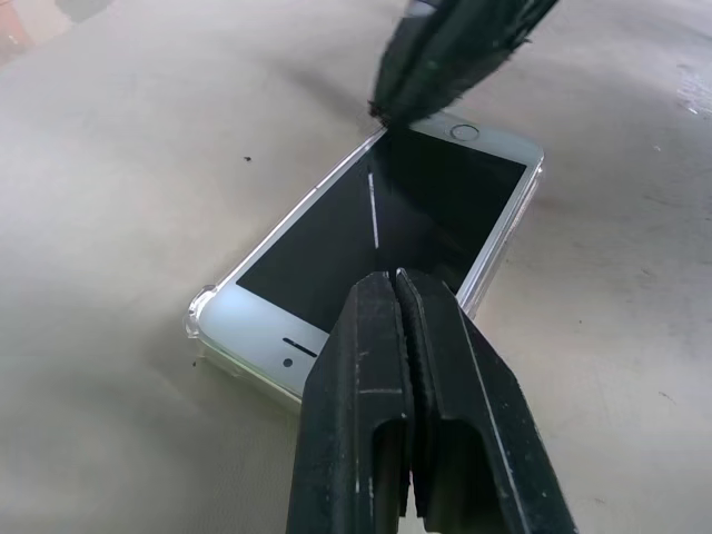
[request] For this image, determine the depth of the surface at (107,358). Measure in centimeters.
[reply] 10.3 cm
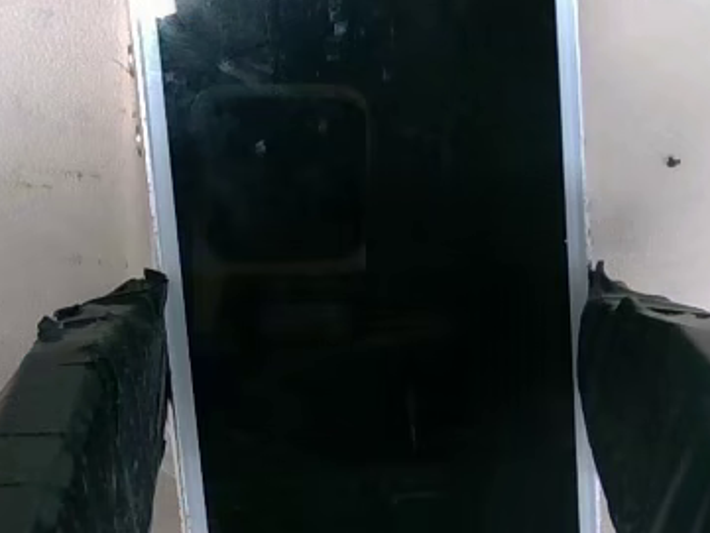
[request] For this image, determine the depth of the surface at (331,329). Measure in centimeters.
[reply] 9.5 cm
